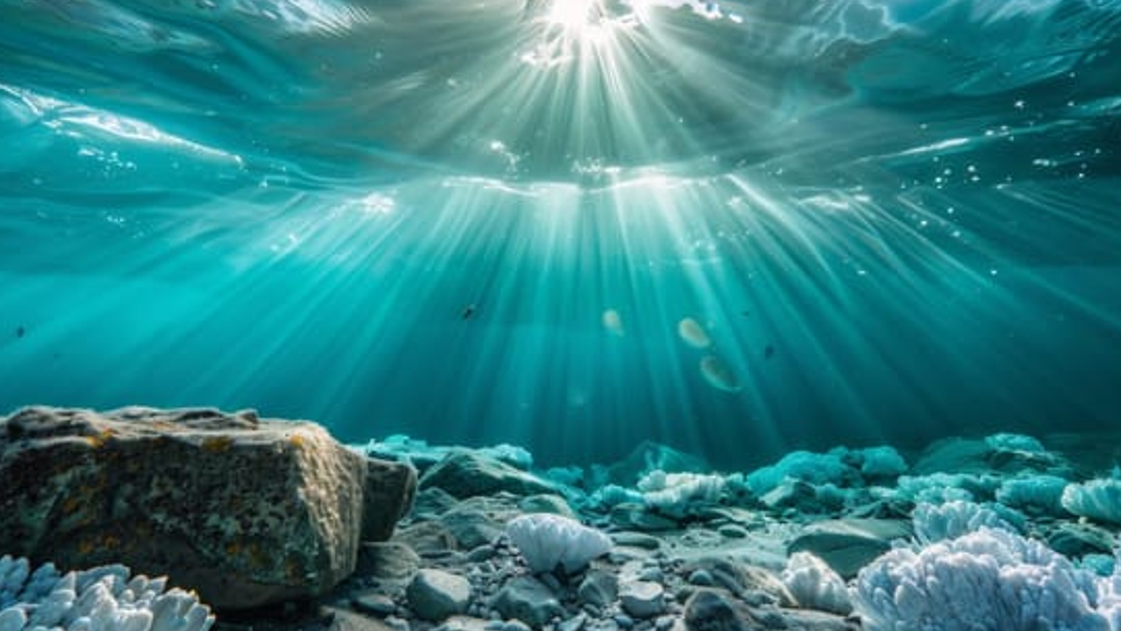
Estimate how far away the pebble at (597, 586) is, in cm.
371.9
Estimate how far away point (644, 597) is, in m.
3.564
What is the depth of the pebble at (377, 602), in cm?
331.6
